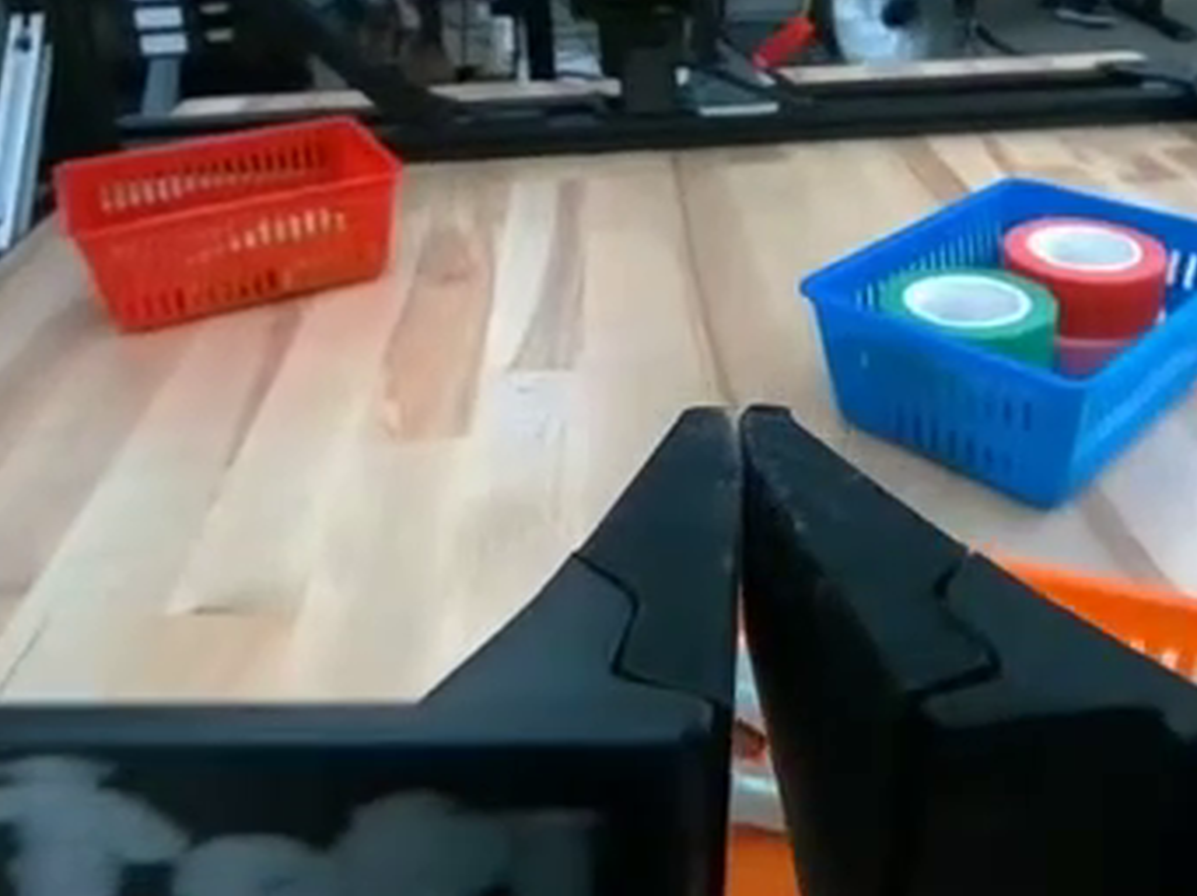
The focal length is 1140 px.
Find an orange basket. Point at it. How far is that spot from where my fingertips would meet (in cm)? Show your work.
Where the fingertips would meet: pixel (764, 476), depth ≈ 10.9 cm
Orange basket: pixel (229, 218), depth ≈ 52.3 cm
Forward = object depth − fingertip depth = 52.3 − 10.9 = 41.4 cm
Right of the fingertips ≈ -20.6 cm
Down from the fingertips ≈ -4.8 cm
Distance = √(forward² + right² + down²) = √(41.4² + (-20.6)² + (-4.8)²) = 46.5 cm
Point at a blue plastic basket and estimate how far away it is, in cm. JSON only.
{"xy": [1023, 425], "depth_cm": 36.7}
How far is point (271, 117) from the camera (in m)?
0.76
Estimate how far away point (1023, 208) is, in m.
0.50
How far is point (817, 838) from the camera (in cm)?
8.0
